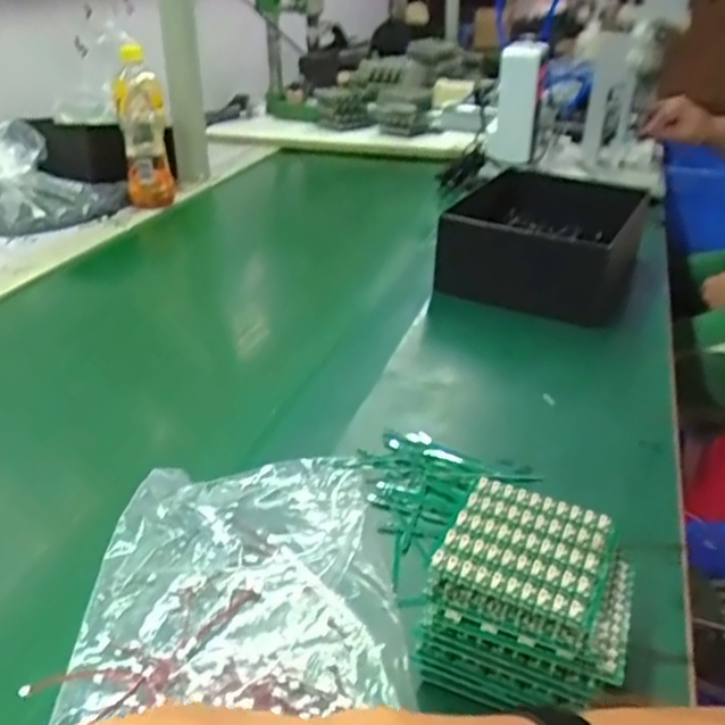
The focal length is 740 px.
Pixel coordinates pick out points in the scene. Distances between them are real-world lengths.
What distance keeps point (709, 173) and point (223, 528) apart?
1494 millimetres

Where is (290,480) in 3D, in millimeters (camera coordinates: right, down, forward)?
(-50, 81, 511)

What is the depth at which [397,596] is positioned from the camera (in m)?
0.427

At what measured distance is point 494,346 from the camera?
2.455 ft

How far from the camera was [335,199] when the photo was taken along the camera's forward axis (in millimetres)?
1557

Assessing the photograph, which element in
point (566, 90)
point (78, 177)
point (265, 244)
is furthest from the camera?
point (265, 244)

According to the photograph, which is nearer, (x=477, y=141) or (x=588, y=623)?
(x=588, y=623)

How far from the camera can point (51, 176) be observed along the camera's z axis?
41.98 inches

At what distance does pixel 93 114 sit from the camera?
115.9 cm

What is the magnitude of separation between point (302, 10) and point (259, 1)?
135mm

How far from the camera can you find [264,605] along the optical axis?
41.8 cm

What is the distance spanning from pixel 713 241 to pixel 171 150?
5.435ft

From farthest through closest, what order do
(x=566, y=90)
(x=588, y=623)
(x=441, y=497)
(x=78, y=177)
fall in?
(x=566, y=90), (x=78, y=177), (x=441, y=497), (x=588, y=623)

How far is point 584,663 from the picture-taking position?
34.0 centimetres

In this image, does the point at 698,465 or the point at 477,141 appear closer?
the point at 477,141

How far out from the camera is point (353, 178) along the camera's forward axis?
150.0 cm

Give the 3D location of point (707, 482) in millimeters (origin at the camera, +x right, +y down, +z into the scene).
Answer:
(701, 244, 1509)

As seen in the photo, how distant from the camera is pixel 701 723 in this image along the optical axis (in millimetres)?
311

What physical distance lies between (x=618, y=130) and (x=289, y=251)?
77.8 centimetres

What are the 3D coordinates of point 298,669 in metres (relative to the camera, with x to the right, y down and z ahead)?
(-0.033, 0.158, 0.381)

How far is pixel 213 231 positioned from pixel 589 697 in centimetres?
105.9

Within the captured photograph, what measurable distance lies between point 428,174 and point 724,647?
939mm

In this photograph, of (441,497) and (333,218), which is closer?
(441,497)
